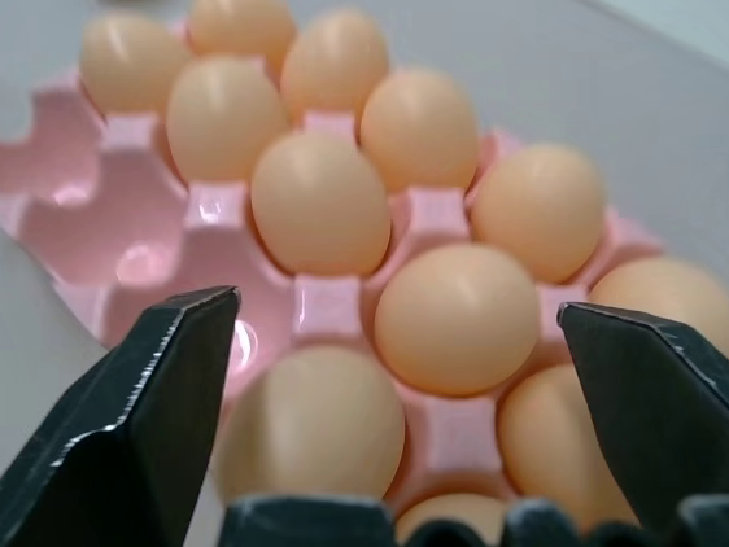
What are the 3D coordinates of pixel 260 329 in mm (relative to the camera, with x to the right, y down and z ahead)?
(-29, 16, 144)

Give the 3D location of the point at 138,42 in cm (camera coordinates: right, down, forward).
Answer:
(-7.8, -8.0, 17.5)

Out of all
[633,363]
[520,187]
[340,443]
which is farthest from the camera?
[520,187]

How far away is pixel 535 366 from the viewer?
13.4 cm

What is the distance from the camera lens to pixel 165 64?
0.582 ft

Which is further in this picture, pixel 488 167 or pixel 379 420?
pixel 488 167

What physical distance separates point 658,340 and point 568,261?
0.262 feet

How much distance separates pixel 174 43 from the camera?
0.187 metres

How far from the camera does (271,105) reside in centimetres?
16.3

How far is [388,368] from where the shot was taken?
134 mm

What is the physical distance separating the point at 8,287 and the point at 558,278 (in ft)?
0.590

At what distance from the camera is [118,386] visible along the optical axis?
6.1cm

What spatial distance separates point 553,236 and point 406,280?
46 mm

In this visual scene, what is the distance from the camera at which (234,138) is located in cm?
15.4

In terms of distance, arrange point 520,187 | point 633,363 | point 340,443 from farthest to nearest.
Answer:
point 520,187 → point 340,443 → point 633,363

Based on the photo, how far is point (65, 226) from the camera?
0.159m

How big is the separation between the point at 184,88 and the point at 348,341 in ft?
0.318

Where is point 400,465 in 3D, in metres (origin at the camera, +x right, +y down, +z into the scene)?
(0.009, 0.046, 0.122)

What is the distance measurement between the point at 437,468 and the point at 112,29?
176 millimetres

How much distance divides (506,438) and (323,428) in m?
0.048

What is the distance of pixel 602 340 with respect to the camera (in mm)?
89

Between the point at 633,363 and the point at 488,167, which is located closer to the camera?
the point at 633,363
